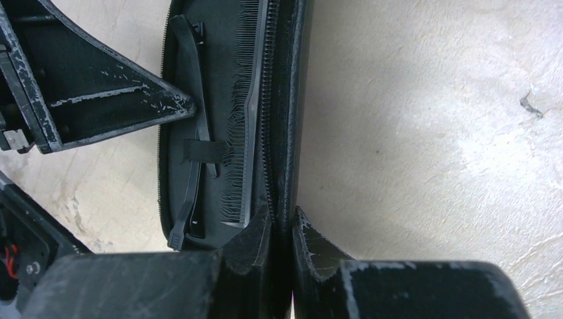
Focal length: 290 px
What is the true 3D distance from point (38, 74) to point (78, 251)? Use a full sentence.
Measured point to point, point (38, 74) and point (78, 251) are 23cm apart.
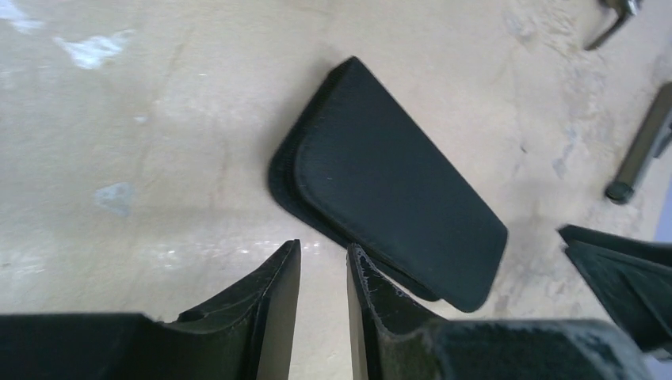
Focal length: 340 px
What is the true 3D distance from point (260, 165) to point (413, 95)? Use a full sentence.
Measured point to point, point (260, 165) and point (413, 95) are 13cm apart.
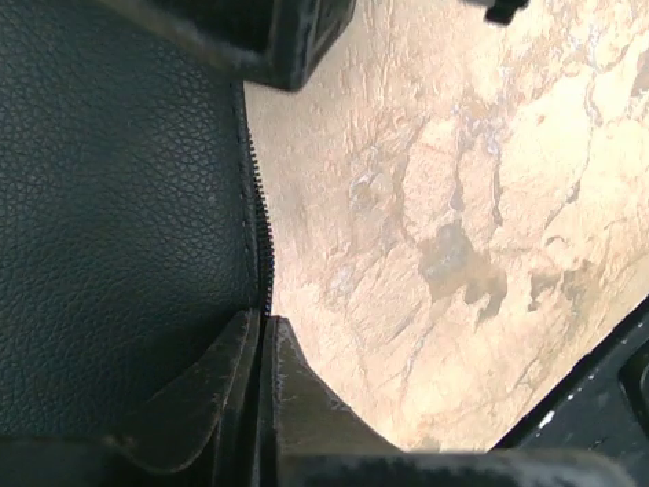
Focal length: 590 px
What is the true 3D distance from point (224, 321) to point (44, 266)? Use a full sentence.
Measured point to point, point (224, 321) and point (44, 266) are 4cm apart.
